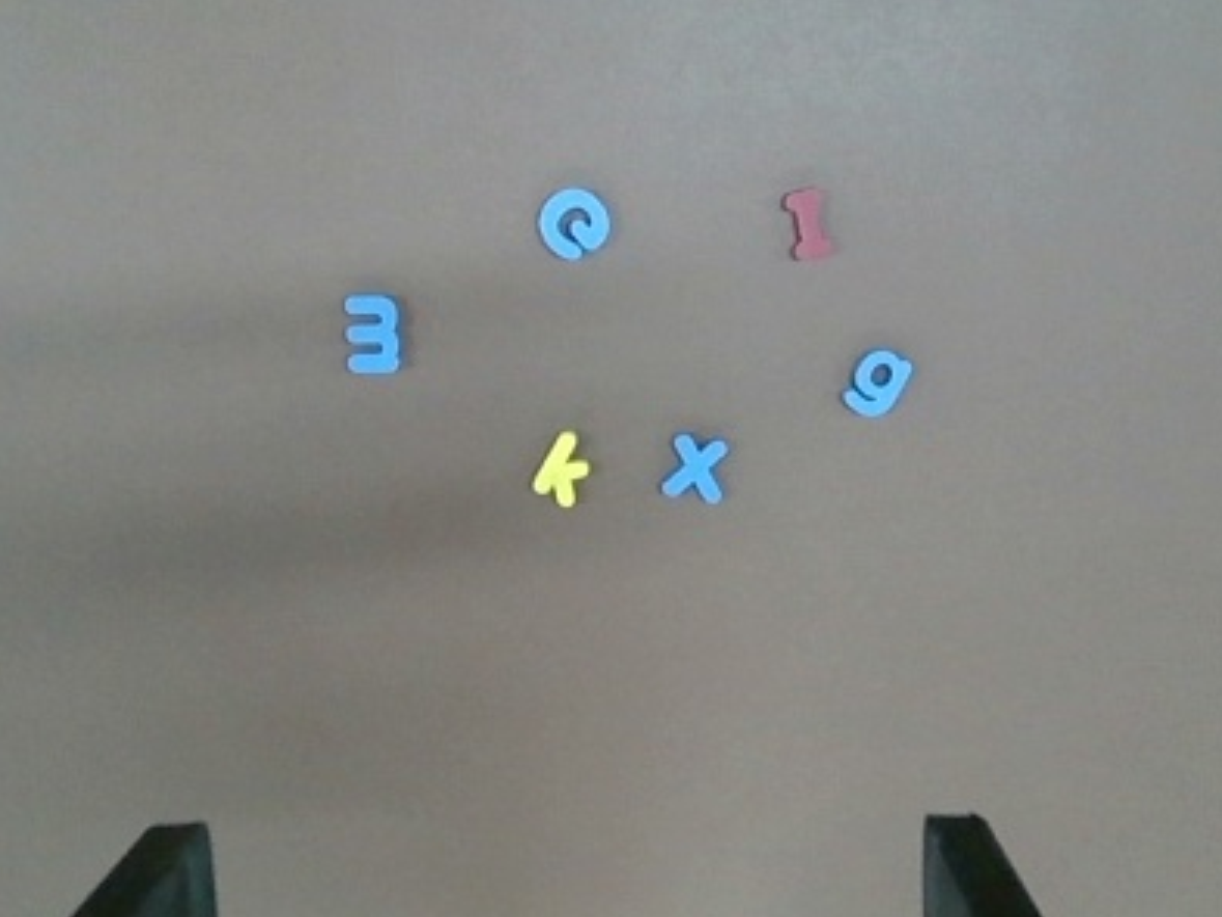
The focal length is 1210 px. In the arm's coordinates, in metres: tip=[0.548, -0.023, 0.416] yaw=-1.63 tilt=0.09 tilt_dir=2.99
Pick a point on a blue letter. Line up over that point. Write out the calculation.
Blue letter: at (881, 377)
Where the gripper would land: (625, 347)
Offset right in the picture ≈ 0.123 m
Offset up in the picture ≈ -0.017 m
Picture right, in the arm's axes = (cos(yaw), sin(yaw)) = (cos(-1.63), sin(-1.63)) = (-0.059, -0.998)
Picture up, in the arm's axes = (-sin(yaw), cos(yaw)) = (0.998, -0.059)
Move = offset right * picture right + offset up * picture up = 0.123 * (-0.059, -0.998) + (-0.017) * (0.998, -0.059) = (-0.024, -0.122) m
Target = tip + move = (0.548, -0.023) + (-0.024, -0.122) = (0.524, -0.145) m
Distance to move = sqrt((-0.024)^2 + (-0.122)^2) = 0.124 m
Lined up already (within 0.02 m)? 0.124 >= 0.02, so no
